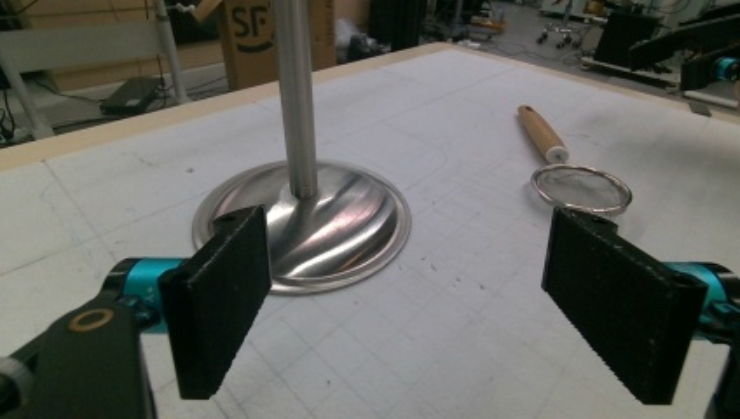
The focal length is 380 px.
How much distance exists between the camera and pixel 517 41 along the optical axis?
3.361 metres

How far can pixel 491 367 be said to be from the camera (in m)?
0.183

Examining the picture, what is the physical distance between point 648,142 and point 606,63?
9.756ft

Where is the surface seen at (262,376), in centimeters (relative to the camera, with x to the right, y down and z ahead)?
(-5.0, 7.7, 17.4)

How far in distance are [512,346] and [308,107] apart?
6.75 inches

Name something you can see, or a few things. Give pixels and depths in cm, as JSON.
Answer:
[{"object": "stand", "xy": [301, 224], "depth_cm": 24.3}]

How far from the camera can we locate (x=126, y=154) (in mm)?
323

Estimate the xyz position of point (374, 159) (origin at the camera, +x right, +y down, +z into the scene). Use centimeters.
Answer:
(0.4, -4.5, 33.8)

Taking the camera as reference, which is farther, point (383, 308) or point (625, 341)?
point (383, 308)

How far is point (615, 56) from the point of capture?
2745 millimetres

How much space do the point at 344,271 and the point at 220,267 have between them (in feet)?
0.494

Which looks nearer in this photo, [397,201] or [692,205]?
[397,201]

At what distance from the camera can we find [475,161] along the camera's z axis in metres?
0.346

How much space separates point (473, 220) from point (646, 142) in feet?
0.869

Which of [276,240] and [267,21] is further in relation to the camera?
[267,21]

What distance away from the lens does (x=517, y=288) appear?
0.225 m

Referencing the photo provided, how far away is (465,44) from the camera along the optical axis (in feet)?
10.247

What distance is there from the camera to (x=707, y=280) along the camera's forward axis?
2.84 inches
